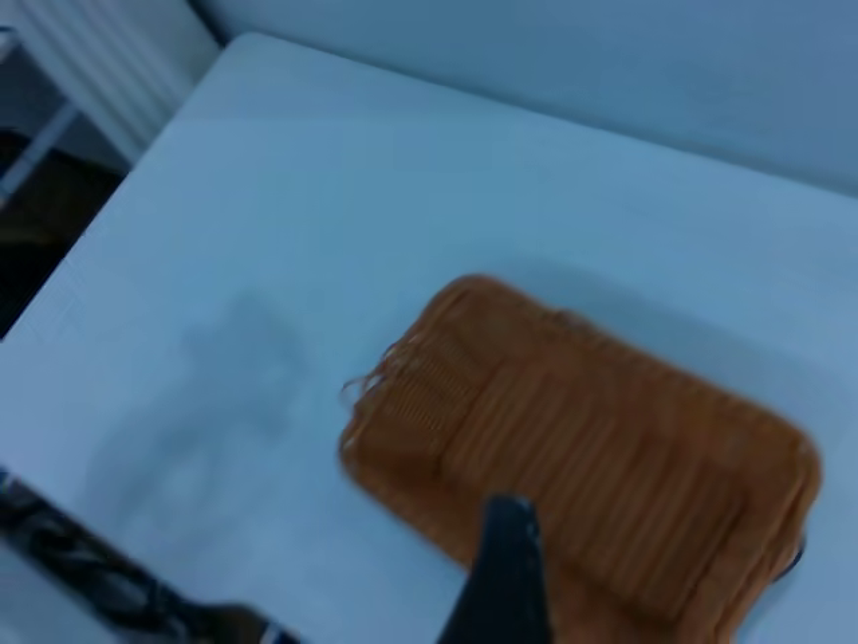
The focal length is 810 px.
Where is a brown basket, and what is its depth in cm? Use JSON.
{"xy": [603, 430], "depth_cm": 65.5}
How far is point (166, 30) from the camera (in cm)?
102.4
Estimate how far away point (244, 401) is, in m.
0.810
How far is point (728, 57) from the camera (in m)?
0.645
